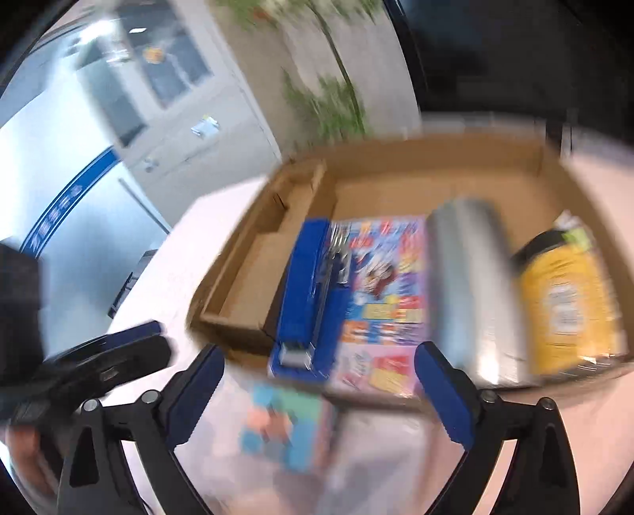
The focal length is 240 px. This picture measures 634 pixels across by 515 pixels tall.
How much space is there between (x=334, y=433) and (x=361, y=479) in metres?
0.051

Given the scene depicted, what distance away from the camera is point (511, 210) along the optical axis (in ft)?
0.789

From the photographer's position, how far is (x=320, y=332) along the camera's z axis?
0.202 meters

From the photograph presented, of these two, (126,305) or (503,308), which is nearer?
(503,308)

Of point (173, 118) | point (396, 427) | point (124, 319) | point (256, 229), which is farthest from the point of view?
point (173, 118)

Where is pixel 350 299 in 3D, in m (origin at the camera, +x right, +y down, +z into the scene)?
(0.028, 0.022, 0.215)

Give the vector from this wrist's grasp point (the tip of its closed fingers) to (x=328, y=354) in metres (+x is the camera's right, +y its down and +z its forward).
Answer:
(0.007, 0.028, 0.060)

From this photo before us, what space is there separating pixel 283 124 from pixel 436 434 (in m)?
0.912

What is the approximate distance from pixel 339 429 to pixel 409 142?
0.408 meters

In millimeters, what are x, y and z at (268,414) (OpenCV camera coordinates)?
(-39, 108, 166)

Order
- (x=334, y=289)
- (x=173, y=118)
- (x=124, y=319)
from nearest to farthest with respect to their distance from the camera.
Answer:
(x=334, y=289) → (x=124, y=319) → (x=173, y=118)

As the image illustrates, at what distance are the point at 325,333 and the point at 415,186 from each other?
267 mm

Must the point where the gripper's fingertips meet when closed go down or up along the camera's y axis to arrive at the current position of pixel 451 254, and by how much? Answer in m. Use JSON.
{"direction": "up", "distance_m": 0.051}

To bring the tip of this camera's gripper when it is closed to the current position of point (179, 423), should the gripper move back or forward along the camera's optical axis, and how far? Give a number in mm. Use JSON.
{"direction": "back", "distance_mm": 70}

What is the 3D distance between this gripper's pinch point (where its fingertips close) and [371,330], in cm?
7.5

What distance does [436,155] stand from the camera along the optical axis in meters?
0.343

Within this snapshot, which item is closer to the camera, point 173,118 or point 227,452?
point 227,452

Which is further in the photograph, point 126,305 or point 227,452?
point 126,305

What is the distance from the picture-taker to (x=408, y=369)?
0.161 metres

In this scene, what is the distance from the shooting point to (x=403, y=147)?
1.156 ft

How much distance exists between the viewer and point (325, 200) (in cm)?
34.8

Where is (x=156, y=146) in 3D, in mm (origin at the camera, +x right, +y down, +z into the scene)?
(-721, -569, 811)

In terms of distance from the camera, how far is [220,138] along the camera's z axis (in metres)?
0.736

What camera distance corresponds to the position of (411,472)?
14.3 centimetres

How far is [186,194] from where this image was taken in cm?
101.0

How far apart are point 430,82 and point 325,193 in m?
0.578

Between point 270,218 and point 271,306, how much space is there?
174 mm
